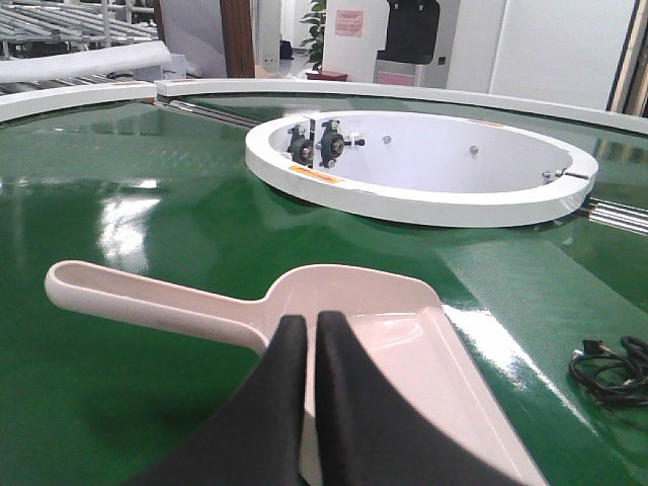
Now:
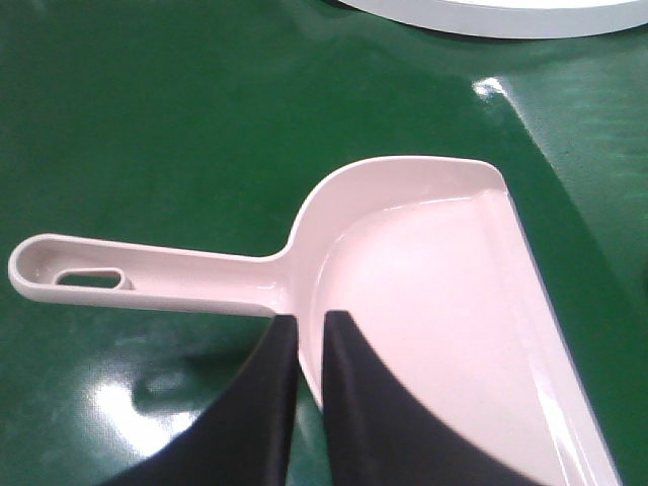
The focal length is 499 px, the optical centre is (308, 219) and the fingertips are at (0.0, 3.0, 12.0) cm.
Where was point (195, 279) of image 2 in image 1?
[189, 309]
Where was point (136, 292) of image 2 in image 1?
[144, 302]
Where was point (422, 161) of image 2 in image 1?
[373, 273]
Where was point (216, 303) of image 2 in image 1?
[204, 320]
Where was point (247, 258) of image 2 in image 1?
[232, 299]
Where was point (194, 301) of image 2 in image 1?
[187, 317]
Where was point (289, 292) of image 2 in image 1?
[265, 331]
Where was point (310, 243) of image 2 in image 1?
[284, 306]
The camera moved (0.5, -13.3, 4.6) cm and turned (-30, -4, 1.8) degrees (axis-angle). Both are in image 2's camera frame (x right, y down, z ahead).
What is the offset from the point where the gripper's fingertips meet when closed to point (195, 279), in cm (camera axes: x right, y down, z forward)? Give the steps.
Same point in image 1: (189, 309)
Lens distortion: small
Corrected for the turn = (189, 309) rotated by (30, 4, -1.8) degrees = (220, 44)
Disparity in y = 44 − 279 = -235 px
Pixels from centre = 44 − 219 = -175 px
Depth = (focal length × move down − pixels from centre × move ahead) ÷ disparity = (499 × (-13.3) − (-175) × 4.6) ÷ (-235) = (-6636.7 − (-805)) ÷ (-235) = -5831.7 ÷ (-235) = 24.8 cm
Right of the camera = (x − centre x) × depth ÷ focal length = (195 − 308) × 24.8 ÷ 499 = -5.6 cm
Down from the camera = (y − centre y) × depth ÷ focal length = (279 − 219) × 24.8 ÷ 499 = 3.0 cm
From the fingertips = (right, down, depth) − fingertips = (-5.6, 3.0, 24.8) − (0.0, 3.0, 12.0) = (-5.6, 0.0, 12.8) cm
Is that point where the fingertips would close? no
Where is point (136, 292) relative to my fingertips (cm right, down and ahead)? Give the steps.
Same point in image 1: (144, 302)
Lens distortion: small
Corrected for the turn = (144, 302) rotated by (30, 4, -1.8) degrees = (174, 38)
Disparity in y = 38 − 292 = -254 px
Pixels from centre = 38 − 219 = -181 px
Depth = (focal length × move down − pixels from centre × move ahead) ÷ disparity = (499 × (-13.3) − (-181) × 4.6) ÷ (-254) = (-6636.7 − (-832.6)) ÷ (-254) = -5804.1 ÷ (-254) = 22.9 cm
Right of the camera = (x − centre x) × depth ÷ focal length = (136 − 308) × 22.9 ÷ 499 = -7.9 cm
Down from the camera = (y − centre y) × depth ÷ focal length = (292 − 219) × 22.9 ÷ 499 = 3.4 cm
From the fingertips = (right, down, depth) − fingertips = (-7.9, 3.4, 22.9) − (0.0, 3.0, 12.0) = (-7.9, 0.4, 10.9) cm
Is that point where the fingertips would close? no
